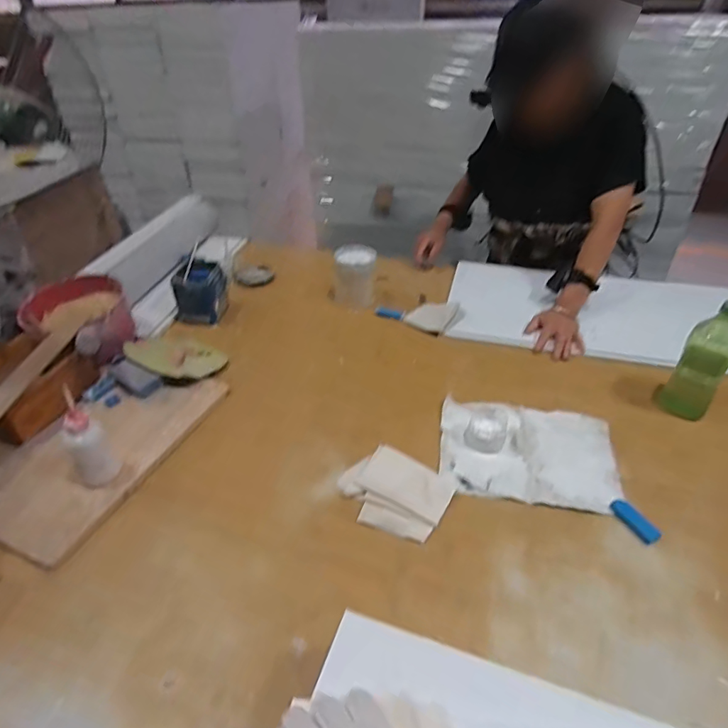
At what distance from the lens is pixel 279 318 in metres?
1.142

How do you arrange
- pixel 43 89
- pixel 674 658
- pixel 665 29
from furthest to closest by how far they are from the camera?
pixel 43 89 > pixel 665 29 > pixel 674 658

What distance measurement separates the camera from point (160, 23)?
5.793 ft

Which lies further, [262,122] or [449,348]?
[262,122]

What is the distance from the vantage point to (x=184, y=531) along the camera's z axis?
0.687 m

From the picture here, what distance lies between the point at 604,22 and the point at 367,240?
3.205 feet

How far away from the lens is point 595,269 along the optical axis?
1.057 metres

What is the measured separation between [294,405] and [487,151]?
910mm

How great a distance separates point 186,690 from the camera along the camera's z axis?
0.527 metres

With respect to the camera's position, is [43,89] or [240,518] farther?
[43,89]

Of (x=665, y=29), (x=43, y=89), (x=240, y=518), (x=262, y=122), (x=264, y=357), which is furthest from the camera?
(x=262, y=122)

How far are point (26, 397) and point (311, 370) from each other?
1.595 ft

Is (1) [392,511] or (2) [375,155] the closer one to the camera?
(1) [392,511]

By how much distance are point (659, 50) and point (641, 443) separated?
51.63 inches

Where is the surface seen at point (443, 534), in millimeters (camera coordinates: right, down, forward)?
(110, 237, 672)

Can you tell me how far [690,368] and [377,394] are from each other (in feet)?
1.742

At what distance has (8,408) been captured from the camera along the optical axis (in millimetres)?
765

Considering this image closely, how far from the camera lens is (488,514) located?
2.271 feet

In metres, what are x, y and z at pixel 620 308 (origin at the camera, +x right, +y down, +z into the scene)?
(0.593, -0.129, 1.118)

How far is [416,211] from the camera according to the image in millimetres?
1706

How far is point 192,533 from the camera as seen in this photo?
0.685 m

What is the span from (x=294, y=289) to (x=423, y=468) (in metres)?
0.671

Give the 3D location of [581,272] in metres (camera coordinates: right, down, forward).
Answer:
(0.480, -0.201, 1.068)
